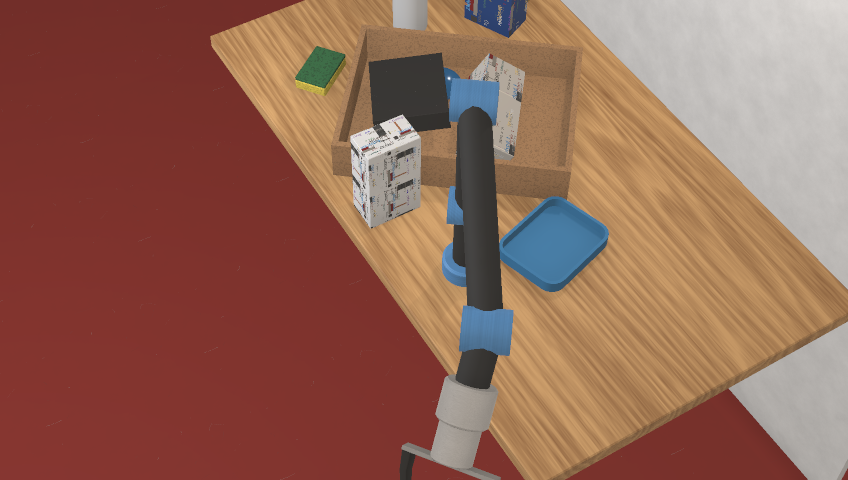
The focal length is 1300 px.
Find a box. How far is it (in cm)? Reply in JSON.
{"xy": [386, 170], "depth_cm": 205.8}
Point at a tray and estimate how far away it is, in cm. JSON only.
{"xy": [553, 243], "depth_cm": 213.0}
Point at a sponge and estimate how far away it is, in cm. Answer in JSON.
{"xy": [320, 71], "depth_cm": 234.2}
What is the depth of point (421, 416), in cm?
288.5
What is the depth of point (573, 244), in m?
2.129
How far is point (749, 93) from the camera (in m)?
2.417
